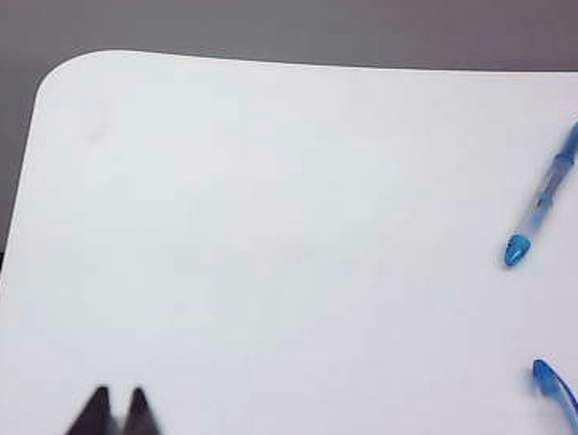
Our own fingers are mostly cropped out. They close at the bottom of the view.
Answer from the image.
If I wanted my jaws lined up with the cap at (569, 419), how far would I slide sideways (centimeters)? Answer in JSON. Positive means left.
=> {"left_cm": -16.0}
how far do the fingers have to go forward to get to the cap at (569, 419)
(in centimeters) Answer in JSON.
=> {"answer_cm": 13.4}
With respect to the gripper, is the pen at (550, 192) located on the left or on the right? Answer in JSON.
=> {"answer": "right"}
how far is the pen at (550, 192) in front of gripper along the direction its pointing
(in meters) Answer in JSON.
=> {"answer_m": 0.259}
